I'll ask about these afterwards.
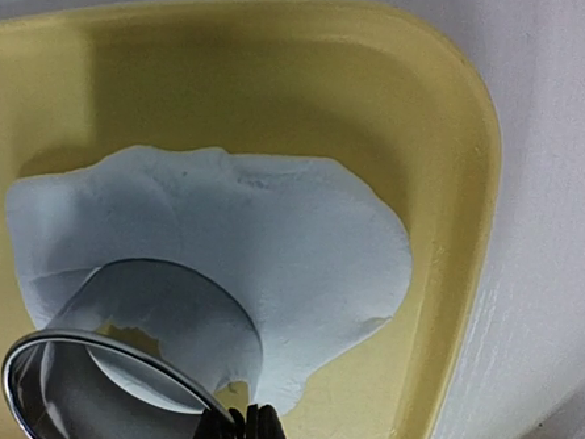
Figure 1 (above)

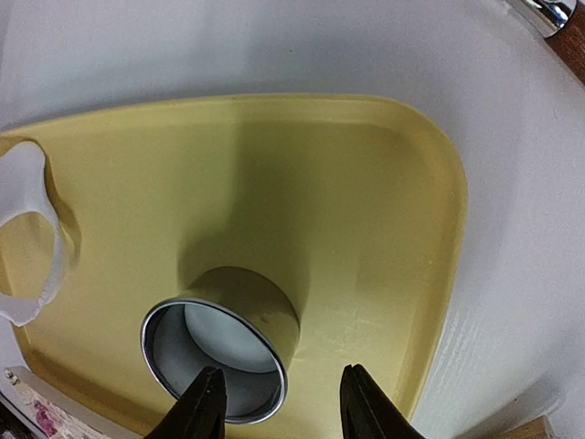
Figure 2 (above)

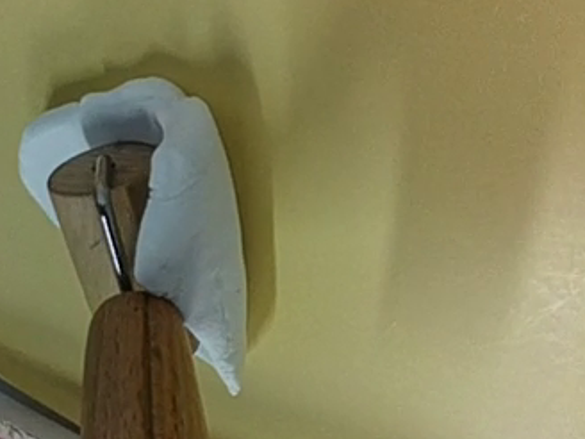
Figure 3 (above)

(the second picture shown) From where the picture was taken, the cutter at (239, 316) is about 9.8 centimeters away.
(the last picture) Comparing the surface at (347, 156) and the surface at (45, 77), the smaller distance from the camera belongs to the surface at (347, 156).
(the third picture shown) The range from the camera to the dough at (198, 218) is 15.0 centimeters.
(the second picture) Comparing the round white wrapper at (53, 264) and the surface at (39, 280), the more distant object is the surface at (39, 280).
